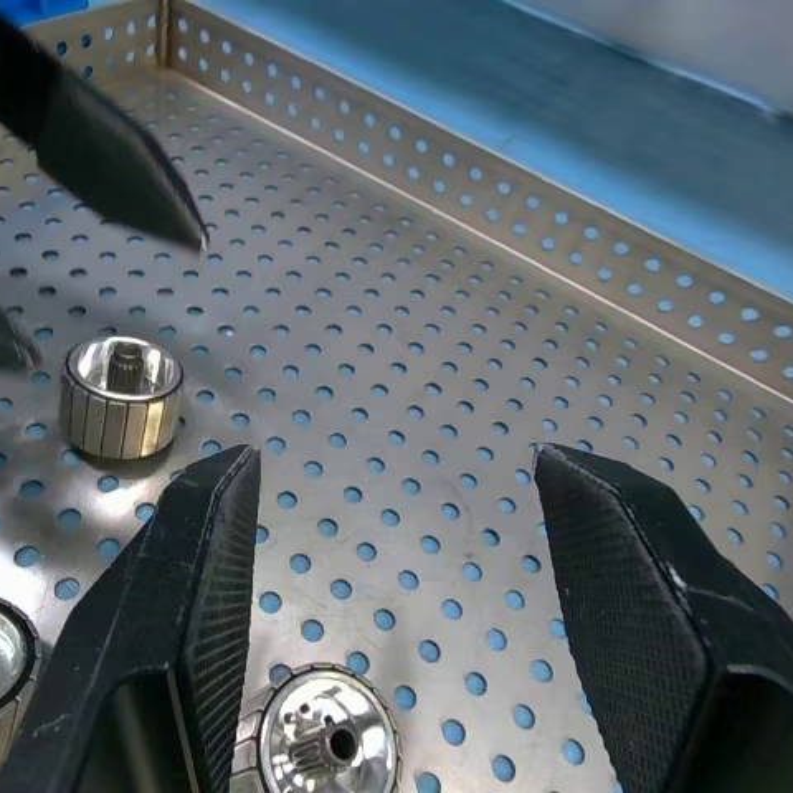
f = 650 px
(1) From this vantage point, how far off is the metal roller at (119,413)?
Solution: 19.2 cm
(2) How wide should I open the fingers to get around the metal roller at (119,413)?
Solution: 3.5 cm
